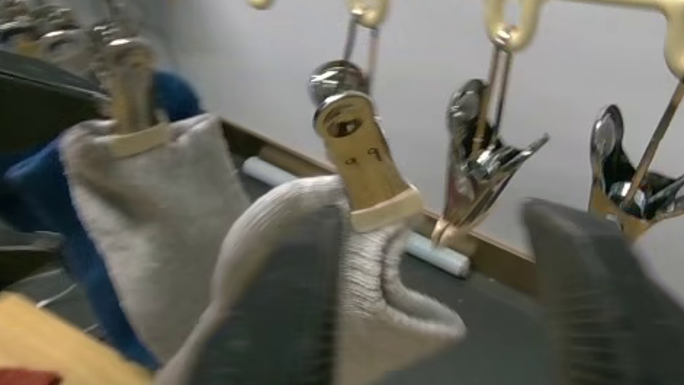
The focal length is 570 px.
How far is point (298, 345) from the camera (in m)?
0.064
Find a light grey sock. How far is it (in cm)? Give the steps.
Location: (157, 208)
Edges: (99, 251), (246, 196)
Size in the image = √((246 − 99)² + (251 − 196)²) = 157 px
Actual size ≈ 7.1 cm
Distance = focal length × actual size / size in the image = 570 × 7.1 / 157 = 25.8 cm
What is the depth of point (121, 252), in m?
0.252
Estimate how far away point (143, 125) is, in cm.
23.6
